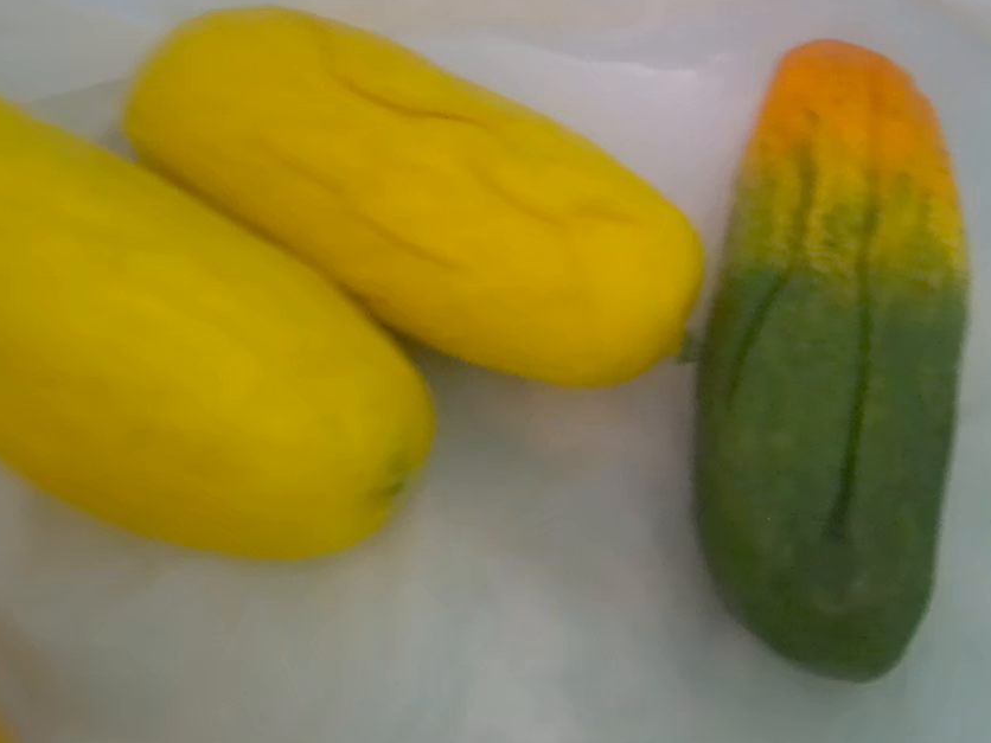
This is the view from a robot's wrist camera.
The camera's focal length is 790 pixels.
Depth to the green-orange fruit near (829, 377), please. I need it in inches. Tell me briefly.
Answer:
From where the picture was taken, the green-orange fruit near (829, 377) is about 6.2 in away.
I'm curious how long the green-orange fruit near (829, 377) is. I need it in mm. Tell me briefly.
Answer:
The object referred to as the green-orange fruit near (829, 377) is roughly 133 mm long.
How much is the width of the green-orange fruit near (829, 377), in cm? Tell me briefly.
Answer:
Measured across, the green-orange fruit near (829, 377) comes to 5.2 cm.
